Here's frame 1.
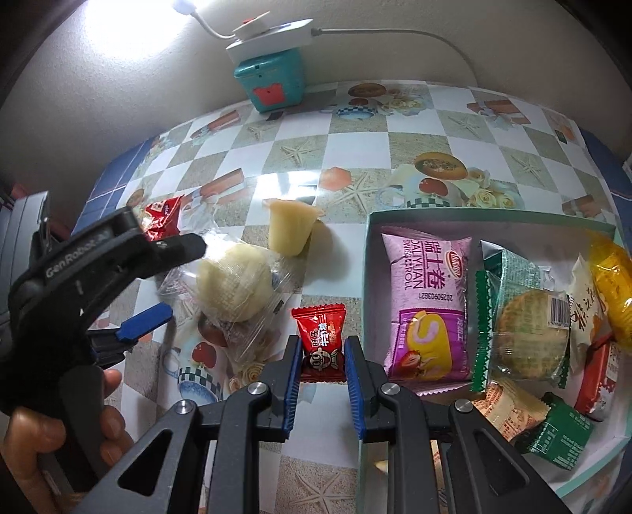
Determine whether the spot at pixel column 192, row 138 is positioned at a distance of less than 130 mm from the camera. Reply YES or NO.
NO.
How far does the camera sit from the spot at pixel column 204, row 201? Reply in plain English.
The picture puts the spot at pixel column 204, row 201 at a depth of 244 mm.
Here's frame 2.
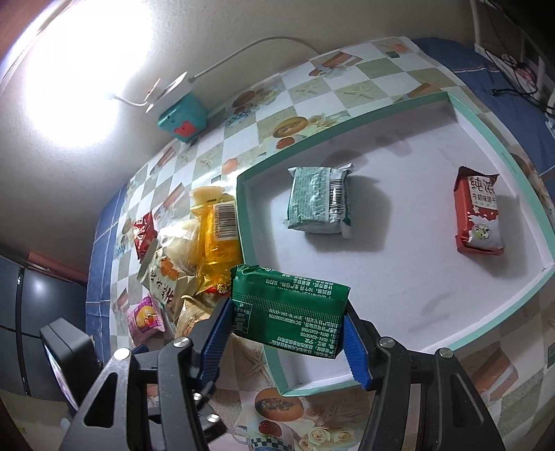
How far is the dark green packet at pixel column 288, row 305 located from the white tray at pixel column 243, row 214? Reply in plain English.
From the dark green packet at pixel column 288, row 305 to the white tray at pixel column 243, row 214 it is 142 mm.
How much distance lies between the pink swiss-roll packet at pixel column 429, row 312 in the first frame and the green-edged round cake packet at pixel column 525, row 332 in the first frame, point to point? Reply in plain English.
The pink swiss-roll packet at pixel column 429, row 312 in the first frame and the green-edged round cake packet at pixel column 525, row 332 in the first frame are 59 mm apart.
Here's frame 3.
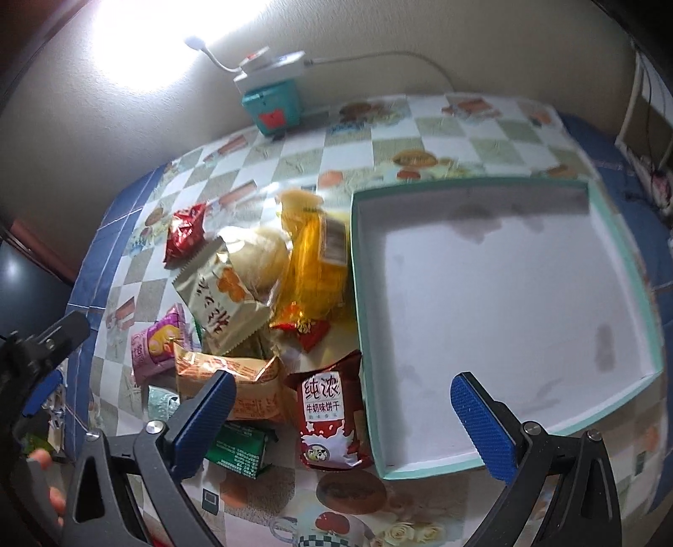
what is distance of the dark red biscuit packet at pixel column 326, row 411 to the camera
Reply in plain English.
The depth of the dark red biscuit packet at pixel column 326, row 411 is 154 mm.
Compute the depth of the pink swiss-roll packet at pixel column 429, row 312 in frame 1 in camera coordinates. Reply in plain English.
The picture puts the pink swiss-roll packet at pixel column 429, row 312 in frame 1 at a depth of 118 mm.
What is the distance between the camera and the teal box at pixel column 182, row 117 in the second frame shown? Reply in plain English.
Measured from the camera, the teal box at pixel column 182, row 117 in the second frame shown is 334 mm away.
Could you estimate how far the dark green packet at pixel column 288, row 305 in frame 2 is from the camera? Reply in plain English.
The dark green packet at pixel column 288, row 305 in frame 2 has a depth from the camera of 105 mm.
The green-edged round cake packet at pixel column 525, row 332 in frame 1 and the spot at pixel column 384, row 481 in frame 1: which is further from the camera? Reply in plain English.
Given the green-edged round cake packet at pixel column 525, row 332 in frame 1 and the spot at pixel column 384, row 481 in frame 1, the farther one from the lens is the spot at pixel column 384, row 481 in frame 1.
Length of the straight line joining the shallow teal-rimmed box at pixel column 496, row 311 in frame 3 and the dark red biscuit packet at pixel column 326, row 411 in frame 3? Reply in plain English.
Going straight from the shallow teal-rimmed box at pixel column 496, row 311 in frame 3 to the dark red biscuit packet at pixel column 326, row 411 in frame 3 covers 150 mm.
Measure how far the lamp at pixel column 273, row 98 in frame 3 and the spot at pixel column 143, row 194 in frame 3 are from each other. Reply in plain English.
Between the lamp at pixel column 273, row 98 in frame 3 and the spot at pixel column 143, row 194 in frame 3, the distance is 377 mm.
